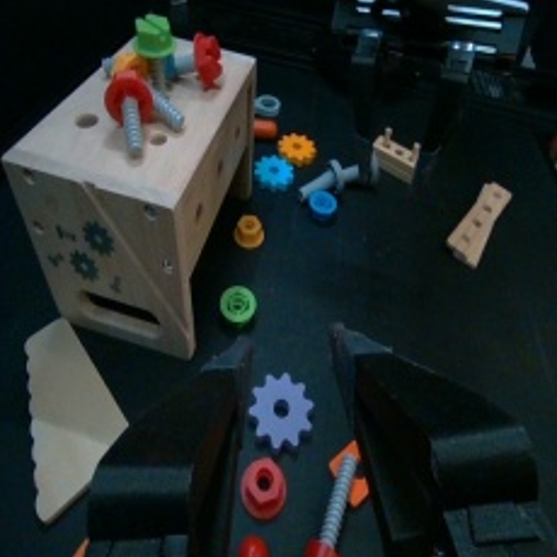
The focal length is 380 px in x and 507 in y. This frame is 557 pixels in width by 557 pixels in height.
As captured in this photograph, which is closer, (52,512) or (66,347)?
(52,512)

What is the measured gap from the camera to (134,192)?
0.774ft

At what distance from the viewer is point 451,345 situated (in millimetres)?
348

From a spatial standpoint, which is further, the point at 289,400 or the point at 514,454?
the point at 289,400

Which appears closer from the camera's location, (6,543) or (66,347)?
(6,543)

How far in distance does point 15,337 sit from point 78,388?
0.073 metres

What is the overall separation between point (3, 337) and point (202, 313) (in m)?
0.161

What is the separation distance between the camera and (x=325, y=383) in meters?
0.315

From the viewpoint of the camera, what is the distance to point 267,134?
1.644ft

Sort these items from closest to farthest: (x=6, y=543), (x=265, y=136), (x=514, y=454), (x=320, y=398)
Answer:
(x=514, y=454), (x=6, y=543), (x=320, y=398), (x=265, y=136)

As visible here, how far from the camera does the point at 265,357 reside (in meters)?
0.324

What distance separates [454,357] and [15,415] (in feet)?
1.179

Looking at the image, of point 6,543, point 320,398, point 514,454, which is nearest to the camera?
point 514,454

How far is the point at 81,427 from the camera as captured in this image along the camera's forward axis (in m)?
0.274

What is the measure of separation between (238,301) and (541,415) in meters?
0.271

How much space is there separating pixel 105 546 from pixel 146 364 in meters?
0.254

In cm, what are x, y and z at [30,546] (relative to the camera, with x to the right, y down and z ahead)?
(-15.5, 12.6, 23.5)

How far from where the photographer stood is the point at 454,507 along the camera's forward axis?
7.0 centimetres

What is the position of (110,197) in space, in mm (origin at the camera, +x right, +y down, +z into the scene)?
(-105, -38, 238)

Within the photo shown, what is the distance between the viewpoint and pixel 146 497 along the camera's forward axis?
0.069 metres

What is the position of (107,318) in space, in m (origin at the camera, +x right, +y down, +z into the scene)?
(-0.141, 0.025, 0.313)

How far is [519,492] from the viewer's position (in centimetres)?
7.0

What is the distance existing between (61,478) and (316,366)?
0.197m
